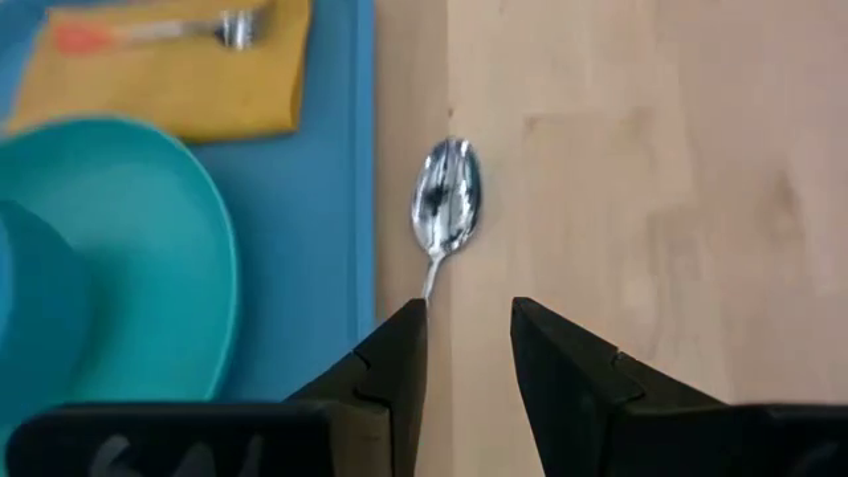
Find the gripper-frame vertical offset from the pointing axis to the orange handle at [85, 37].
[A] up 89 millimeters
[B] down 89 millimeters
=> [A]
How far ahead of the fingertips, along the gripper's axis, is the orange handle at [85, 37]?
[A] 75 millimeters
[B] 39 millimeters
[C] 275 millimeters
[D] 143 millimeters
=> [C]
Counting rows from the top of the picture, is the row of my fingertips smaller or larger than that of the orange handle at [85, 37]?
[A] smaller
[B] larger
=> [B]
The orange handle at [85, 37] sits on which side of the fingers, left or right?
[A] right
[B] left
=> [B]
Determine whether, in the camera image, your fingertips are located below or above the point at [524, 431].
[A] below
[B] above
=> [B]
